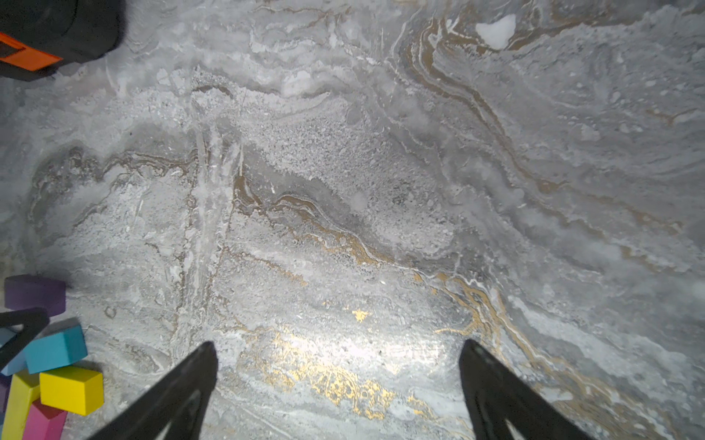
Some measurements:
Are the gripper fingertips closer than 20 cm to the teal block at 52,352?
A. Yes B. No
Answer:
B. No
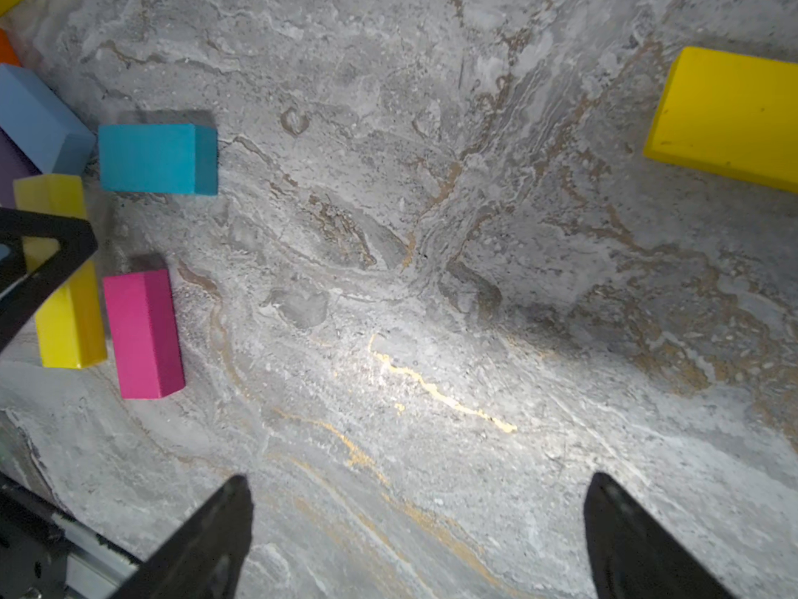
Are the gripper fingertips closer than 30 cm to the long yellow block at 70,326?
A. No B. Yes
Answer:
B. Yes
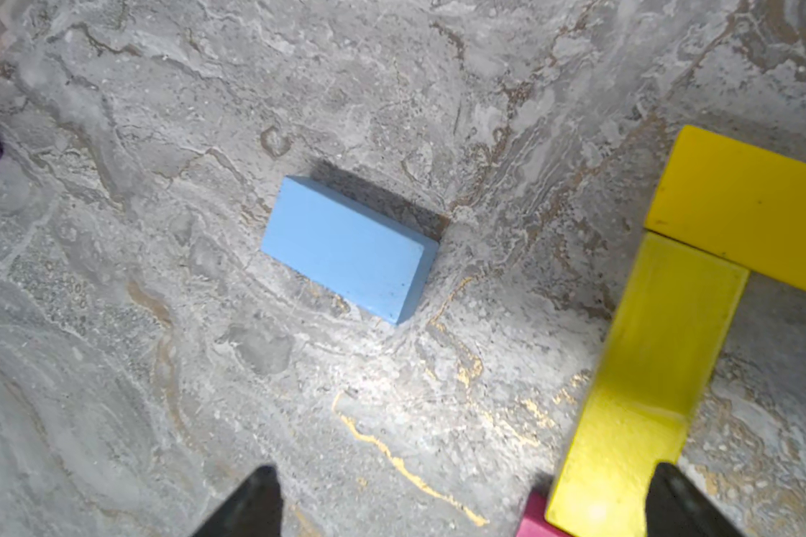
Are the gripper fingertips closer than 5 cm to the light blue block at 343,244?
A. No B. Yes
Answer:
A. No
